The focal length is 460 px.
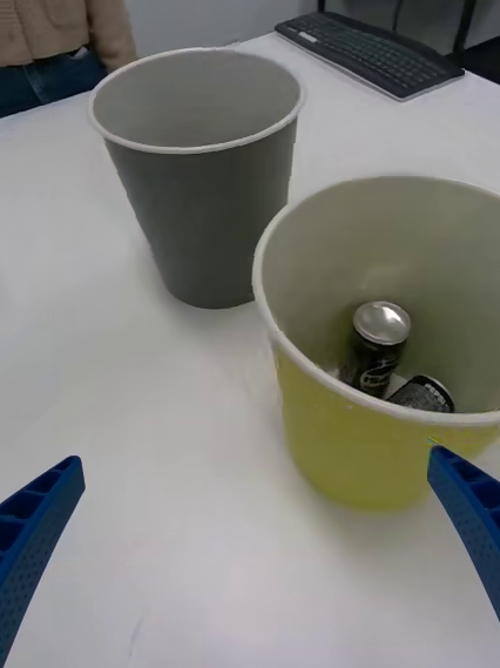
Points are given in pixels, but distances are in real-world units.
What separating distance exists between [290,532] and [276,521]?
0.050 ft

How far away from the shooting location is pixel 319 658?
346 mm

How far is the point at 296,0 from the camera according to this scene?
1.895m

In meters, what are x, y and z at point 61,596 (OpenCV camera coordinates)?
(-0.153, 0.214, 0.371)

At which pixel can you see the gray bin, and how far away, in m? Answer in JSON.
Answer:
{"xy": [205, 190], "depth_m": 0.412}

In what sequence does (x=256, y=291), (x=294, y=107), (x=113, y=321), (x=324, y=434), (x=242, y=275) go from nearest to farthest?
1. (x=256, y=291)
2. (x=324, y=434)
3. (x=294, y=107)
4. (x=242, y=275)
5. (x=113, y=321)

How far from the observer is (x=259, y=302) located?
0.270 m

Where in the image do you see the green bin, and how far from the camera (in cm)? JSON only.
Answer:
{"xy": [365, 459], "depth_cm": 29.9}

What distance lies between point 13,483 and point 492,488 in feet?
1.431

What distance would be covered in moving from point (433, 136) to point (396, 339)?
0.540 meters

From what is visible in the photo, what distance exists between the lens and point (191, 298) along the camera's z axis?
557 mm

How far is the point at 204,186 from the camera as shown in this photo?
0.406 m

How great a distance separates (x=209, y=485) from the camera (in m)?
0.431

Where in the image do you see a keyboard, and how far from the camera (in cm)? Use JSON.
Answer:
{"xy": [370, 53], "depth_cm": 93.8}

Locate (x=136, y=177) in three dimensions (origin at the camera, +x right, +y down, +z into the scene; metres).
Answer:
(-0.103, -0.142, 0.419)

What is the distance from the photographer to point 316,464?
0.371 m

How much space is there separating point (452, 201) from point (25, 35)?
875mm

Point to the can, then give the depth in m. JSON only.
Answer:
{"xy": [420, 395], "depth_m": 0.422}

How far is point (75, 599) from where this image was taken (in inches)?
14.58

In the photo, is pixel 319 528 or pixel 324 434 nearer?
pixel 324 434

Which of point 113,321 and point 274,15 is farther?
point 274,15
